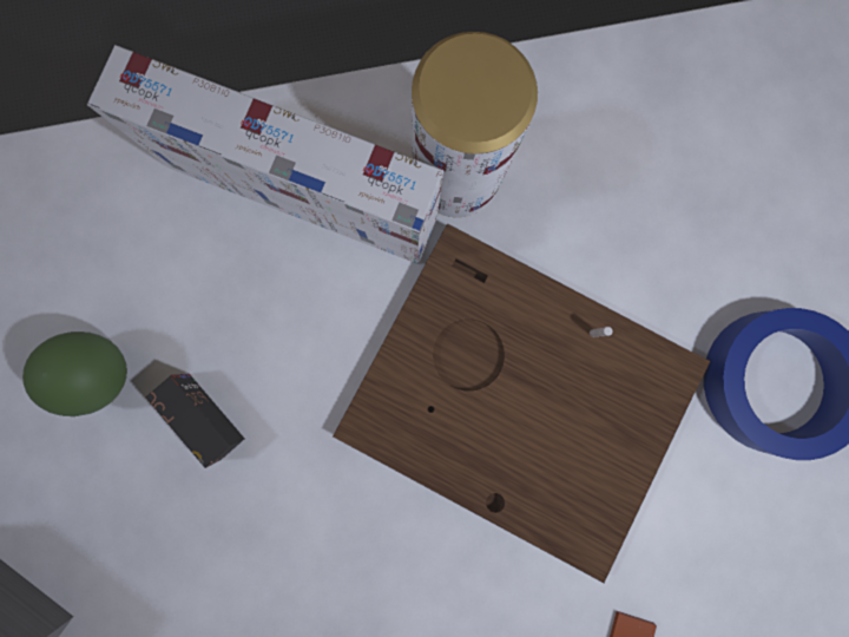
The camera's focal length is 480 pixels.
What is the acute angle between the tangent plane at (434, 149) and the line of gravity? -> About 0 degrees
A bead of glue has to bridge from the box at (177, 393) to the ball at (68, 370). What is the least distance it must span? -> About 19 mm
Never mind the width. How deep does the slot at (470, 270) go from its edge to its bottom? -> About 11 mm
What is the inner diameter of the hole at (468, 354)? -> About 51 mm
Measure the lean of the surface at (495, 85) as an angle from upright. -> About 90 degrees
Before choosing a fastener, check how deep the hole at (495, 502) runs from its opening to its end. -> About 10 mm
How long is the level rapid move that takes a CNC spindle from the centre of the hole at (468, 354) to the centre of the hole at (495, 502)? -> About 104 mm
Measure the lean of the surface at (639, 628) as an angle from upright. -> About 89 degrees
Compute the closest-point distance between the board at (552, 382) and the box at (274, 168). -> About 5 mm
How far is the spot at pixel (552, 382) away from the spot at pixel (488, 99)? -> About 194 mm
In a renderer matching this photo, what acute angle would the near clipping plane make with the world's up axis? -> About 85 degrees
